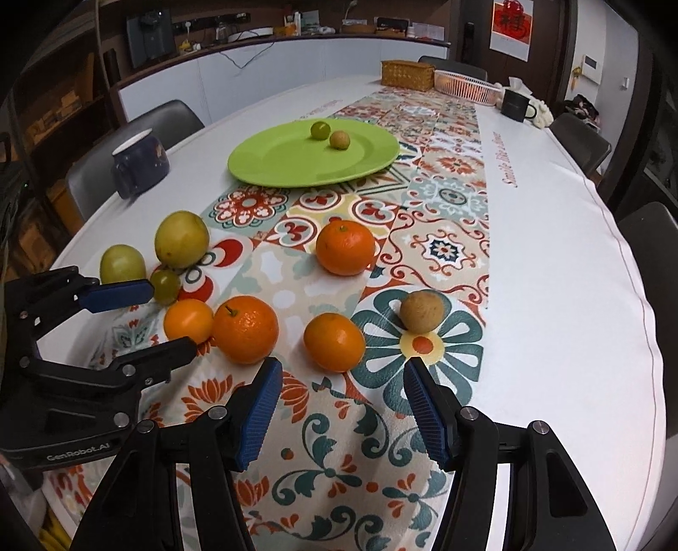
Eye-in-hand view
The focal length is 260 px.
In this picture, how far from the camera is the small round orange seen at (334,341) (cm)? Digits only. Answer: 13.3
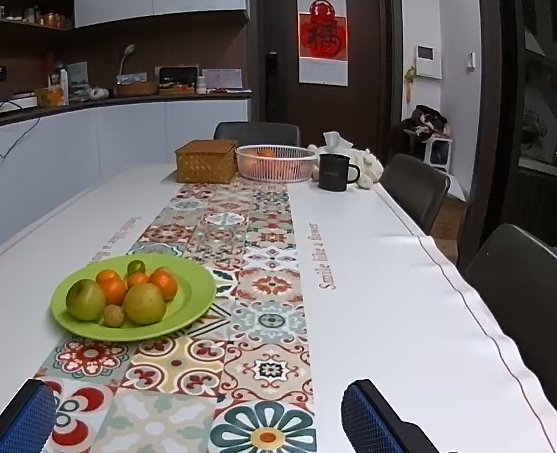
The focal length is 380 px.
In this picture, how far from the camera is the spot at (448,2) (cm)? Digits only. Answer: 191.7
